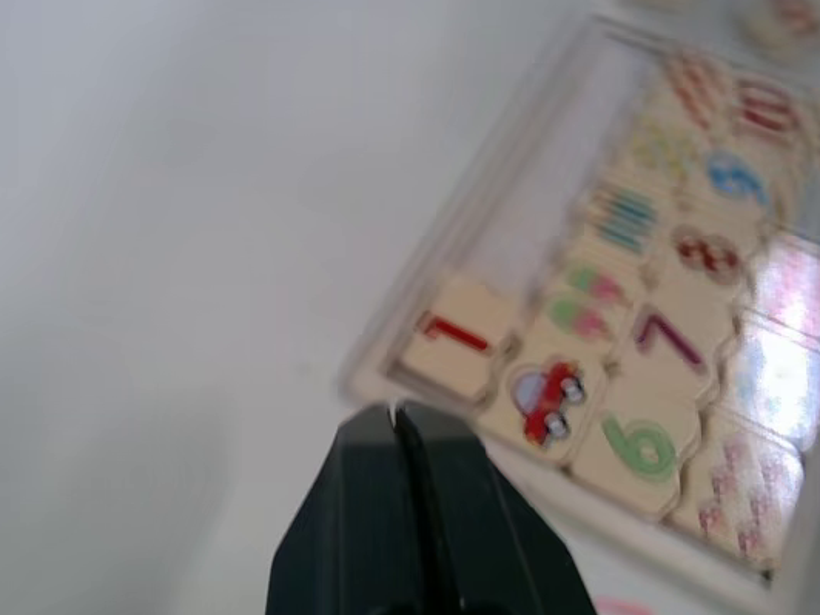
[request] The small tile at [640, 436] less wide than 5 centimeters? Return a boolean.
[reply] true
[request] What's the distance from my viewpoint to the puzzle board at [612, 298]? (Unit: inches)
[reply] Approximately 7.0 inches.
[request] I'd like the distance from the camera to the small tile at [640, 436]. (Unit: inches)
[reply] 6.3 inches from the camera.
